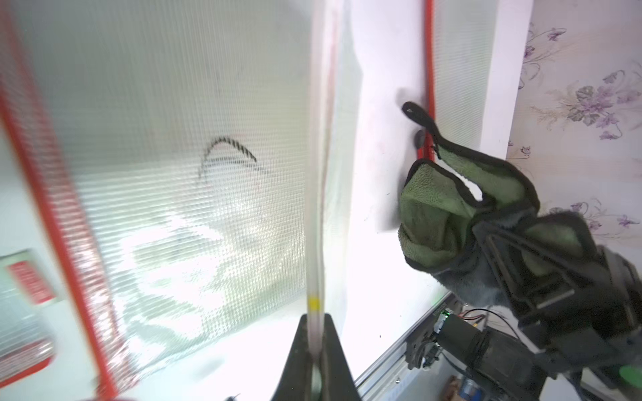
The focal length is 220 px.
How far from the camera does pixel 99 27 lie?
0.369 feet

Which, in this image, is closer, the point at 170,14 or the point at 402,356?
the point at 170,14

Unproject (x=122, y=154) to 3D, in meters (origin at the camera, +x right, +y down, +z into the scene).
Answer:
(-0.111, -0.023, 0.127)

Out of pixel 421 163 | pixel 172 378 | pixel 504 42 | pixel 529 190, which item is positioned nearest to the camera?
pixel 172 378

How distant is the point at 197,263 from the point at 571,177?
74.2 centimetres

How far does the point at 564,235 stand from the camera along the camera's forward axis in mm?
181

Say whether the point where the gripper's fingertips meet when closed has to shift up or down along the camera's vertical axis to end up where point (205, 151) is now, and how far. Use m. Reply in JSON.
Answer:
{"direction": "up", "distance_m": 0.080}

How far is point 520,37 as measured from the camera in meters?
0.413

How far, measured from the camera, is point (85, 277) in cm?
12.9

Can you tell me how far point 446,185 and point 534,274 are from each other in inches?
4.00

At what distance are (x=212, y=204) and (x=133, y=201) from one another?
0.044m

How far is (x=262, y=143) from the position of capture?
170 millimetres

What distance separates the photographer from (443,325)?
0.431 m

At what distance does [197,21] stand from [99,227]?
12.6 cm

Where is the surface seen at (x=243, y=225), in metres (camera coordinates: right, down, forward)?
(-0.058, 0.020, 0.176)

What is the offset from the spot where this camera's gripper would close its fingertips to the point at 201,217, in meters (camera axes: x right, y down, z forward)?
(-0.082, -0.038, 0.062)

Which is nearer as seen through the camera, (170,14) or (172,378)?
(170,14)

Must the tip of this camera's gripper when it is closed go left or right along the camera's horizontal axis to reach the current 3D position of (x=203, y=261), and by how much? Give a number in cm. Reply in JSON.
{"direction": "left", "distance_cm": 8.4}

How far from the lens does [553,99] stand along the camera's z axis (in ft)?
1.625

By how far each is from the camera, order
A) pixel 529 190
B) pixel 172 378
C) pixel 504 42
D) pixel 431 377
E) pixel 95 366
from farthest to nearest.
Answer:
pixel 431 377 → pixel 504 42 → pixel 529 190 → pixel 172 378 → pixel 95 366

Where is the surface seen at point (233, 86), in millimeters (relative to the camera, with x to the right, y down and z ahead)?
(-57, -70, 151)

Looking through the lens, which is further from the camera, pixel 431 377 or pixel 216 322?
pixel 431 377

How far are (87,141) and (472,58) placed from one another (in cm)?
42.0

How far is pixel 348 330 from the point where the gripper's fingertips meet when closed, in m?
0.226

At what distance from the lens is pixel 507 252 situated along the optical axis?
0.203m

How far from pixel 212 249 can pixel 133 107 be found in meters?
0.096

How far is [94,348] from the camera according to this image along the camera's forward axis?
13.8 centimetres
